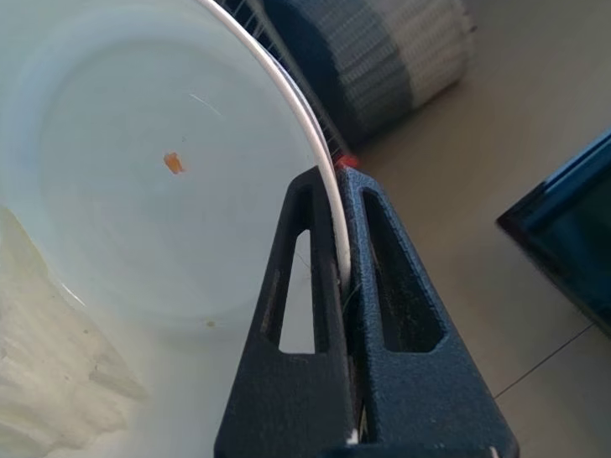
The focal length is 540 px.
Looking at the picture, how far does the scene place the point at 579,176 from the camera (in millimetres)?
687

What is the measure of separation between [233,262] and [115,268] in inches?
1.67

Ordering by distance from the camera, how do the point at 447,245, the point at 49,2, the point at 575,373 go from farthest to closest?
the point at 447,245
the point at 575,373
the point at 49,2

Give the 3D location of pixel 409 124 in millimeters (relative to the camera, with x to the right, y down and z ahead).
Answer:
(204, -207, 1075)

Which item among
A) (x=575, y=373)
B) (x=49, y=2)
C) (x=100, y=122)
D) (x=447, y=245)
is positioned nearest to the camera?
(x=49, y=2)

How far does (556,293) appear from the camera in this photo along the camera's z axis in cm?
73.0

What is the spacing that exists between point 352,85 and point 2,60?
807 mm

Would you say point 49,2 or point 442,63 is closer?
point 49,2

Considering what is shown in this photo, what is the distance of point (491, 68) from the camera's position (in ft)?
3.281

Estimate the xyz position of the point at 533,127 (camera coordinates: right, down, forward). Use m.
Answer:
(0.370, -0.166, 0.885)

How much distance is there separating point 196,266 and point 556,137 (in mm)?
810

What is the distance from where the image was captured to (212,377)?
176mm

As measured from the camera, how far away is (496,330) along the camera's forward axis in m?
0.763

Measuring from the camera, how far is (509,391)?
713mm

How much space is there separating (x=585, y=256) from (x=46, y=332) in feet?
2.012

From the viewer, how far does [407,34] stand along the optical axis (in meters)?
0.902

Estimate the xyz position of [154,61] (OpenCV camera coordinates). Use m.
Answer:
(-0.042, -0.046, 0.147)

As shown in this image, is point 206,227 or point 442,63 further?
point 442,63

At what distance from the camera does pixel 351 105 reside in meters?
0.927

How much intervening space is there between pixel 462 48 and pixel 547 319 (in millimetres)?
500

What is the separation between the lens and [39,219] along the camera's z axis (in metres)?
0.177

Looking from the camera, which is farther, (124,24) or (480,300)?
(480,300)

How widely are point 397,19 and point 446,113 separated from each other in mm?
217
